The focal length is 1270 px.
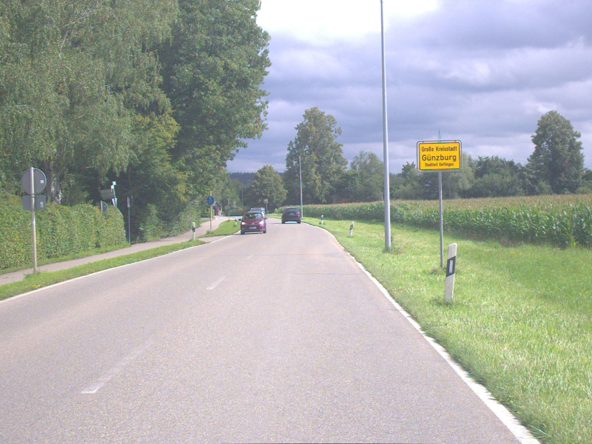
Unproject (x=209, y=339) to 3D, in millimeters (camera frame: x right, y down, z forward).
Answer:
(-962, 1312, 14221)

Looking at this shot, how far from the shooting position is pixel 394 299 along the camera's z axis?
20103 mm

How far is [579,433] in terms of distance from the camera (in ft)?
26.5

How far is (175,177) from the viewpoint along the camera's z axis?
79592 millimetres

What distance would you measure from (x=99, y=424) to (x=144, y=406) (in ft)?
2.84

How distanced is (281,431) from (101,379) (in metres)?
2.85

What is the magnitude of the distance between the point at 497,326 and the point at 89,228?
4473cm

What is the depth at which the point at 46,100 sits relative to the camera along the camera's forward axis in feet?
152

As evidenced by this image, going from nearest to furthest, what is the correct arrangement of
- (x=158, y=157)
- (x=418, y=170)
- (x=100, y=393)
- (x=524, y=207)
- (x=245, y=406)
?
(x=245, y=406) → (x=100, y=393) → (x=418, y=170) → (x=524, y=207) → (x=158, y=157)

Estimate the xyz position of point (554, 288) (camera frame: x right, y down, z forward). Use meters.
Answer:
(4.60, 1.18, 22.53)

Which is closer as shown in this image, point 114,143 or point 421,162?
point 421,162

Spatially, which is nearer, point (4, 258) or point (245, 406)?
point (245, 406)

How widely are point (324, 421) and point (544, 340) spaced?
6074 millimetres

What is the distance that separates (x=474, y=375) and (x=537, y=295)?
10364 millimetres

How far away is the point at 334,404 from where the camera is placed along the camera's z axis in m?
9.58

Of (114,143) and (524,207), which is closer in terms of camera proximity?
(524,207)

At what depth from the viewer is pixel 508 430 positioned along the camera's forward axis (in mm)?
8513

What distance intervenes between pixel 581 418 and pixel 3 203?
38.1 meters

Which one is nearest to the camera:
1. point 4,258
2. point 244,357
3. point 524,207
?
point 244,357

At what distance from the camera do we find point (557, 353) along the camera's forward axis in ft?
43.2

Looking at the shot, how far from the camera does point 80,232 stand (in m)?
56.2

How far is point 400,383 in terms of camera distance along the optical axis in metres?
10.7

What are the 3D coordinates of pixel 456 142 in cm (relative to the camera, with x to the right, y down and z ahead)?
(348, -172, 2750)
